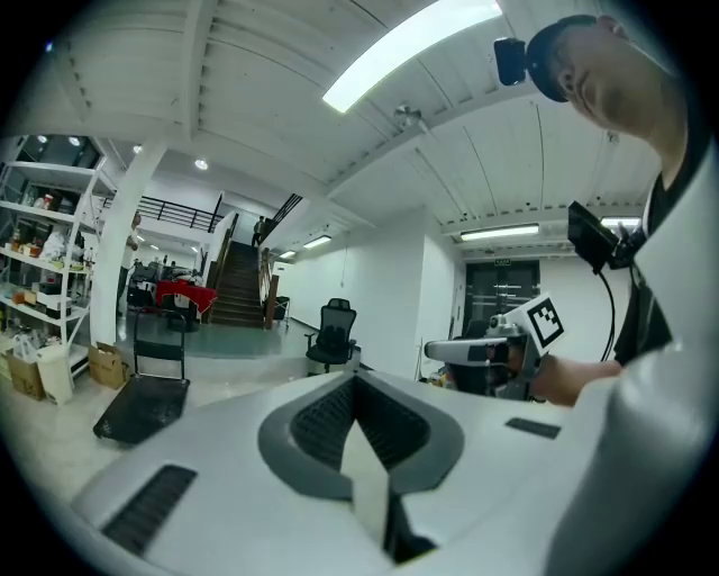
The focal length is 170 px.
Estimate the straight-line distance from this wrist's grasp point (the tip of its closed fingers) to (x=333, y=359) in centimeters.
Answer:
189.7

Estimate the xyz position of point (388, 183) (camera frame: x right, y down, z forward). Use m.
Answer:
(0.419, -1.453, 2.135)

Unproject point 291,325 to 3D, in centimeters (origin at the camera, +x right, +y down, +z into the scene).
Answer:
(-189.4, 108.5, 456.5)

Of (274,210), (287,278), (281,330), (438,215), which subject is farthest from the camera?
(274,210)

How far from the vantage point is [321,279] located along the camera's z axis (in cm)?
444.3

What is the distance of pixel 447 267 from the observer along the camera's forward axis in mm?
3057

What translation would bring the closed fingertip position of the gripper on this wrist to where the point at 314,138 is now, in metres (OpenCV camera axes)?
(-0.495, -1.693, 1.369)

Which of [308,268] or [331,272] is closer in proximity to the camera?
[331,272]

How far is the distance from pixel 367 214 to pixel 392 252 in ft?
2.708

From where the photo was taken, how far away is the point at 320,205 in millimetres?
2518

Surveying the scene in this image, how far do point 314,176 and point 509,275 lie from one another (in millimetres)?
4704

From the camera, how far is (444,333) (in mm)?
2975

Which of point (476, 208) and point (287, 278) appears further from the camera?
point (287, 278)

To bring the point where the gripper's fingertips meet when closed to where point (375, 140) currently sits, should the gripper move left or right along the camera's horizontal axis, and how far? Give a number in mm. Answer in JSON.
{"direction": "right", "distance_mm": 177}

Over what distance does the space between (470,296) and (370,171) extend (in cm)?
397.1

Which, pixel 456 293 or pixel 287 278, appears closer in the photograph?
pixel 456 293

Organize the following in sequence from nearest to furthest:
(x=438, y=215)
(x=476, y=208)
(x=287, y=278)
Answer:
(x=476, y=208) < (x=438, y=215) < (x=287, y=278)

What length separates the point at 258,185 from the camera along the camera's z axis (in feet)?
18.206

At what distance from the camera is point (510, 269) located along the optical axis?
3.340m

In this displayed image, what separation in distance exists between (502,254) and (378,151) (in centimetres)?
359.0

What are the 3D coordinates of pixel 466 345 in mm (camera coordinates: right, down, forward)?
(134, 72, 182)

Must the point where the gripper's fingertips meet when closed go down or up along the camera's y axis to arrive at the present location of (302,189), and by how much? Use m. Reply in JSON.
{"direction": "up", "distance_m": 1.432}

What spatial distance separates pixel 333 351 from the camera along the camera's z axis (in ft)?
6.856

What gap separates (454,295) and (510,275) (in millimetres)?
1574

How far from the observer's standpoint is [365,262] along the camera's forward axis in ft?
10.827

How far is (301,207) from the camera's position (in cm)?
303.6

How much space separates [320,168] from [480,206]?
2406 millimetres
